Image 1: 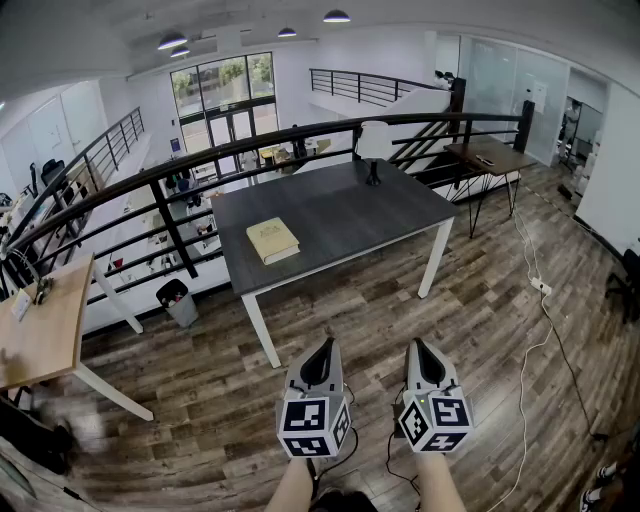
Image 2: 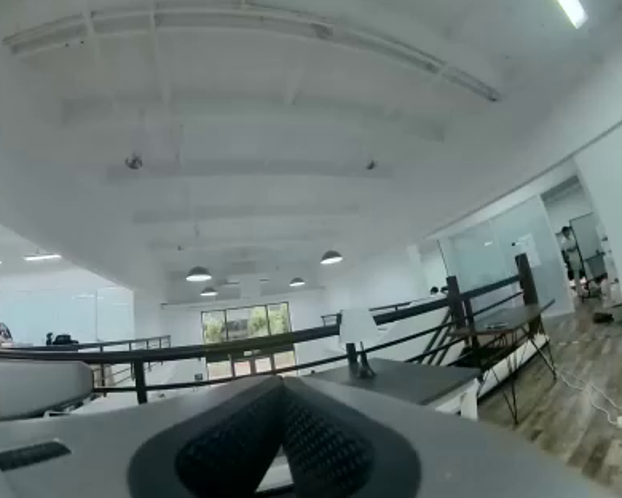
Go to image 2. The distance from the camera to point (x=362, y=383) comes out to 112 centimetres.
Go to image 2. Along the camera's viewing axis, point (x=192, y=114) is 254 centimetres out.
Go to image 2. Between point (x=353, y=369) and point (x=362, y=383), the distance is 36 centimetres.
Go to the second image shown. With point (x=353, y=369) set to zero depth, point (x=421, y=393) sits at -63 centimetres.
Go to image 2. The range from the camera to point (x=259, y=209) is 476 centimetres.
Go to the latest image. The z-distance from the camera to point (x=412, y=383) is 98 centimetres.
